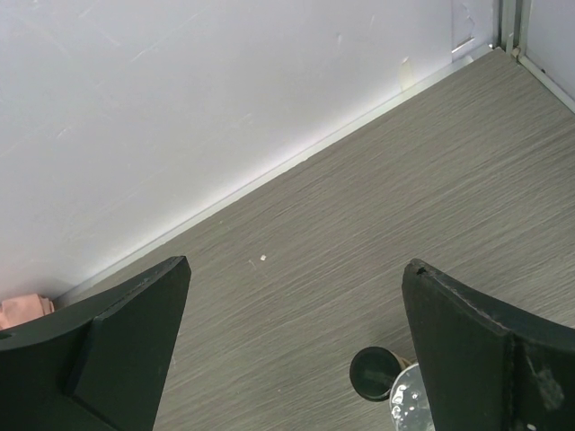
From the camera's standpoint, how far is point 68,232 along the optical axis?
0.56m

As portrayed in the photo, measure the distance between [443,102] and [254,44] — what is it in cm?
24.7

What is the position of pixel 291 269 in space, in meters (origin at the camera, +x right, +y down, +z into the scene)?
(0.005, 0.068, 0.487)

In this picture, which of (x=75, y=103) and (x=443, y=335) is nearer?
(x=443, y=335)

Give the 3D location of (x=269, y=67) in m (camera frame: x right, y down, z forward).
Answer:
(-0.021, -0.168, 0.445)

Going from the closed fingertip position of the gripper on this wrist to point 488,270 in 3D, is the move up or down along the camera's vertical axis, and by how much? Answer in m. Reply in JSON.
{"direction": "down", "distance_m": 0.036}

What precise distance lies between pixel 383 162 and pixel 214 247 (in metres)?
0.26

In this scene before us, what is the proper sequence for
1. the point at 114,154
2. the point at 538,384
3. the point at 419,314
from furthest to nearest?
the point at 114,154 > the point at 419,314 > the point at 538,384

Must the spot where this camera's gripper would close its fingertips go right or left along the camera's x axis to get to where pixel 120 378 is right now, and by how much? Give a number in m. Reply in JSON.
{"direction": "left", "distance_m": 0.043}

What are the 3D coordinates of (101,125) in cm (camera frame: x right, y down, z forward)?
(-20.7, -10.1, 44.1)

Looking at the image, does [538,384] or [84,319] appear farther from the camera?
[84,319]

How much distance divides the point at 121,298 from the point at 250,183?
0.48 metres

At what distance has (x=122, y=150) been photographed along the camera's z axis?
1.567 feet

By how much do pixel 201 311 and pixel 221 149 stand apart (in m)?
0.22

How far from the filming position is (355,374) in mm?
305

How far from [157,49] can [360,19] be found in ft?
0.73

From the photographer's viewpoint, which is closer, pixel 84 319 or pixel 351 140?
pixel 84 319

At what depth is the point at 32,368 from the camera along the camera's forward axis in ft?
0.21

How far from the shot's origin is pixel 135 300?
0.10 metres

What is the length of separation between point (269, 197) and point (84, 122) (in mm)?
242

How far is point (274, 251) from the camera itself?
0.51 metres

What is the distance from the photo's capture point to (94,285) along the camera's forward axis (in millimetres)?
638

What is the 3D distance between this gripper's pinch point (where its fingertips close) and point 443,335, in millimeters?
61

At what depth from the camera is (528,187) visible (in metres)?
0.40

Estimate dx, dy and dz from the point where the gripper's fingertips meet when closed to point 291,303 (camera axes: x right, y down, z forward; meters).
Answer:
(0.003, 0.087, 0.319)

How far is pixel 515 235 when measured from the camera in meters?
0.39

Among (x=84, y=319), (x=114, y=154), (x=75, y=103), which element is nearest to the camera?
(x=84, y=319)
